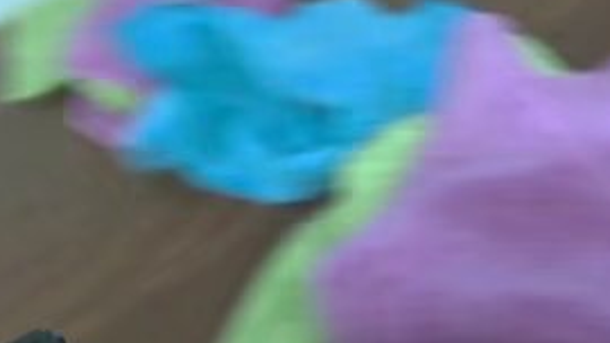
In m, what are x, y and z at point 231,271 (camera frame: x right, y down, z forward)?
(-0.031, 0.044, 0.335)

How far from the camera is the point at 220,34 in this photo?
373 mm

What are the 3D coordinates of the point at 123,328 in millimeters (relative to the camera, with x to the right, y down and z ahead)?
(-76, 67, 334)

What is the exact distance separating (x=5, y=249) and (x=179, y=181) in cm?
9.3

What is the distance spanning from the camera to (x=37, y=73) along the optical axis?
487 mm

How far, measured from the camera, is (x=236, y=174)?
349mm

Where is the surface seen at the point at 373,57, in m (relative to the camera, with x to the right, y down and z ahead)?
(0.033, -0.053, 0.339)

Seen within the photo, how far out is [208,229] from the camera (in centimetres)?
35.7

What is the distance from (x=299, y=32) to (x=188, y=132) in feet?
0.239

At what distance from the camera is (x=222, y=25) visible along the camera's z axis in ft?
1.224

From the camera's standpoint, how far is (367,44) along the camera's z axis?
35.2cm

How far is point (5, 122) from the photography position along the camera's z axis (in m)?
0.481

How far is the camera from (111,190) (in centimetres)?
40.1

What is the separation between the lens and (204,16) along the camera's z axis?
1.257 ft

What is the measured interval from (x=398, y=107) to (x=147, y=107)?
5.79 inches

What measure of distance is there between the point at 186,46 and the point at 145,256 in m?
0.109

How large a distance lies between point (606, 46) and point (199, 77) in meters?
0.206
